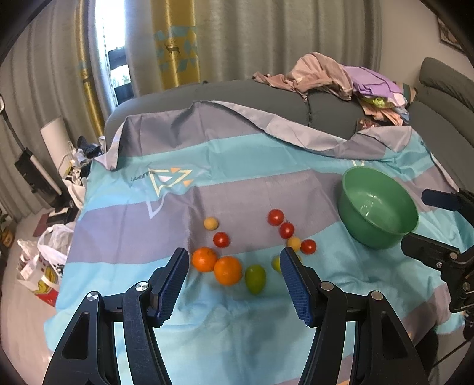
Input: Is the green fruit small enough across to fit a 2 centimeters opening?
A) Yes B) No
Output: B) No
Input: which one closer to camera, the empty green bowl or the grey sofa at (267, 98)?
A) the empty green bowl B) the grey sofa
Output: A) the empty green bowl
Input: Kindly provide the distance between the empty green bowl at (370, 231) and the grey sofa.
A) 133.5 centimeters B) 52.0 centimeters C) 213.7 centimeters D) 83.3 centimeters
Output: B) 52.0 centimeters
Input: Compute the depth of the green fruit in camera coordinates.
A) 24.8 centimeters B) 88.7 centimeters C) 58.0 centimeters D) 38.0 centimeters
Output: A) 24.8 centimeters
